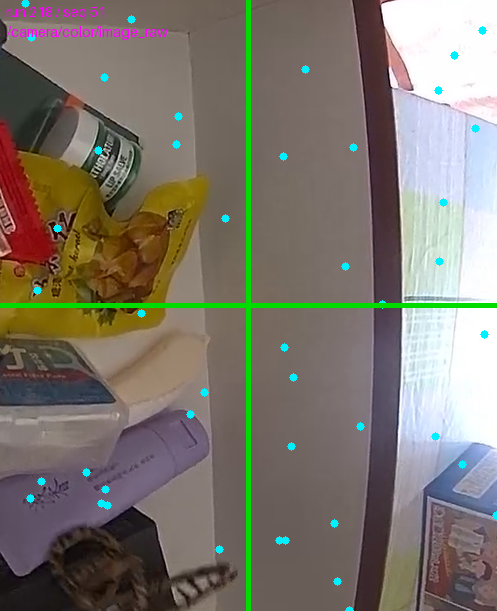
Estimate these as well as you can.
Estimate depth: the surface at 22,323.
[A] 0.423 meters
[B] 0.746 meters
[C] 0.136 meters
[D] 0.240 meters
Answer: D
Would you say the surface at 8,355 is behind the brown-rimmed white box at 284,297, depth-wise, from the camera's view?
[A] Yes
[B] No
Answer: B
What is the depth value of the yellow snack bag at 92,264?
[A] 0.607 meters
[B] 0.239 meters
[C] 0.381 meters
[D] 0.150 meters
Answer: B
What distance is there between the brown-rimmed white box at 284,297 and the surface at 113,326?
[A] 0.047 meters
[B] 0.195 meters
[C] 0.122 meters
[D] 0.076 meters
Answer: D
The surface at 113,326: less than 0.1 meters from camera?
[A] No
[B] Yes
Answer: A
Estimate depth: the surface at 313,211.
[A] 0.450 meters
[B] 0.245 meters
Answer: B
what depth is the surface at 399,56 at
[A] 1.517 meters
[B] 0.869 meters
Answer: A
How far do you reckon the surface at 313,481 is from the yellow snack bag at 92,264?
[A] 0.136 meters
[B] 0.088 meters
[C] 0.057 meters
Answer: A
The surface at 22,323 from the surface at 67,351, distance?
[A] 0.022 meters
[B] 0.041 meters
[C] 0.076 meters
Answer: A
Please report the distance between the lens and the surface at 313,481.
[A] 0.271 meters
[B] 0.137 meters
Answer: A
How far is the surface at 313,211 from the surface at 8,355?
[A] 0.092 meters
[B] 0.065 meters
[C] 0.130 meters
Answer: C
